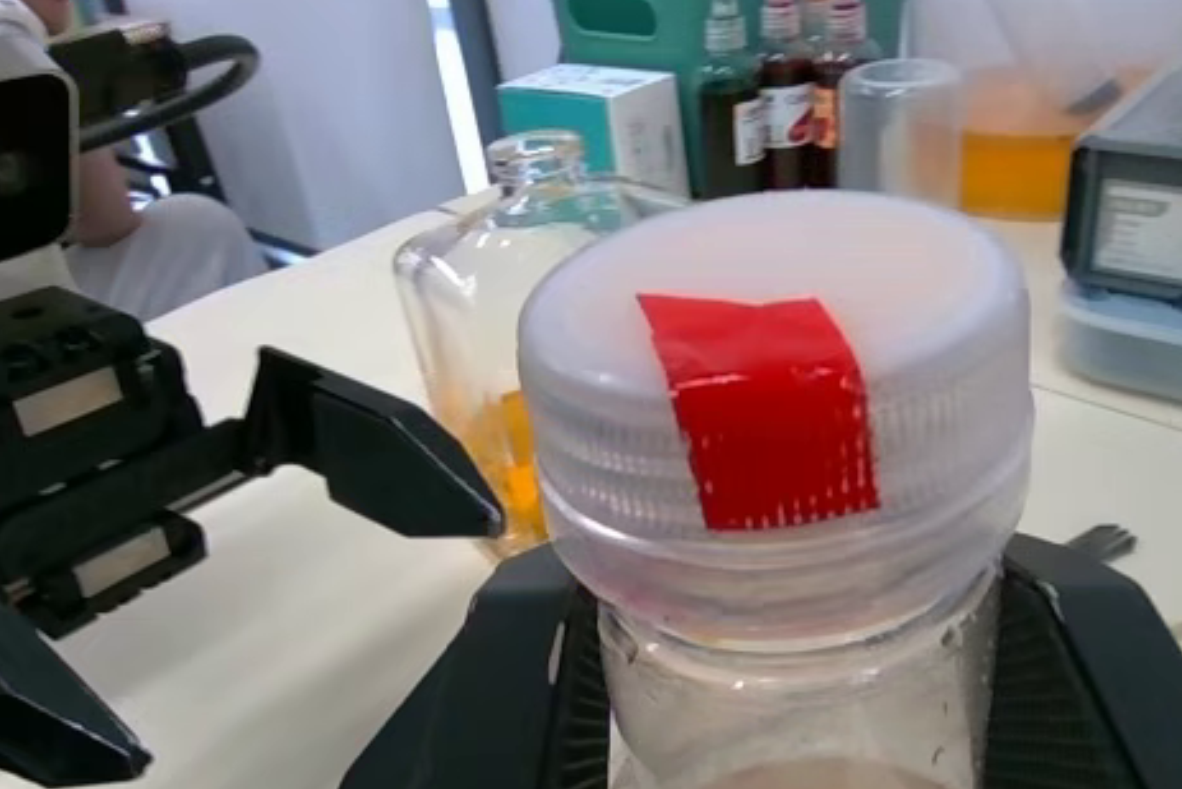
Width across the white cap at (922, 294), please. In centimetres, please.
3.4
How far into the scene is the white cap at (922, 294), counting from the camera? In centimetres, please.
6.7
